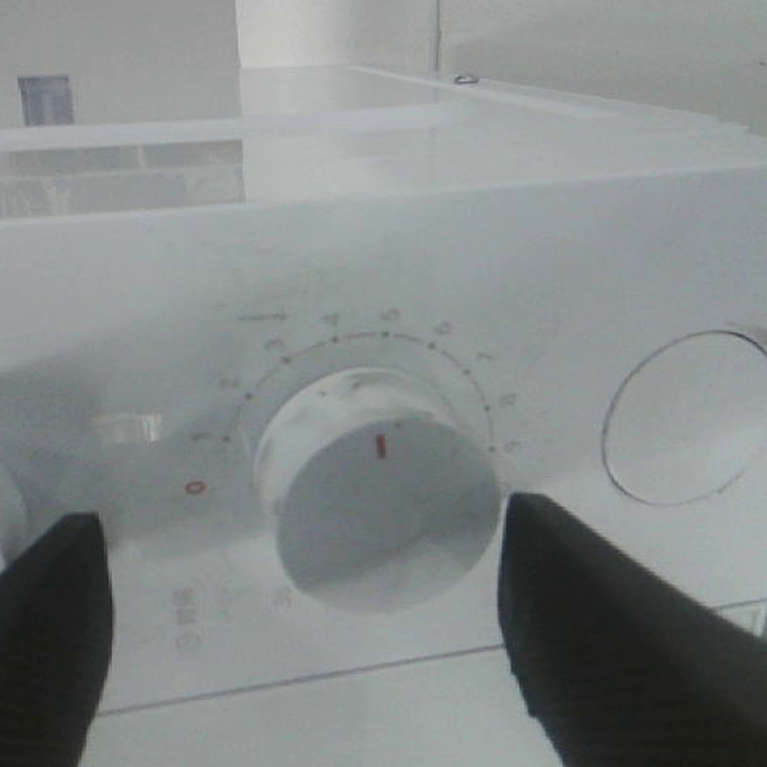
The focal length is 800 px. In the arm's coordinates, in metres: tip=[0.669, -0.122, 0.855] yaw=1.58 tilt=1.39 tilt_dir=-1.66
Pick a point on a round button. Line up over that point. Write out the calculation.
Round button: at (692, 417)
Where the gripper would land: (287, 561)
Gap right in the image ~ -0.014 m (measured in the arm's xy plane; from this camera angle, the point appears right of the landing spot)
Gap up in the image ~ 0.014 m
Image right, in the arm's axes = (cos(yaw), sin(yaw)) = (cos(1.58), sin(1.58)) = (-0.009, 1.000)
Image up, in the arm's axes = (-sin(yaw), cos(yaw)) = (-1.000, -0.009)
Move = gap right * image right + gap up * image up = -0.014 * (-0.009, 1.000) + 0.014 * (-1.000, -0.009) = (-0.014, -0.014) m
Goal = tip + move = (0.669, -0.122) + (-0.014, -0.014) = (0.655, -0.136) m
Length of the move = sqrt((-0.014)**2 + (-0.014)**2) = 0.01980 m
Lined up to begin with (within 0.02 m)? 0.01980 < 0.02, so yes
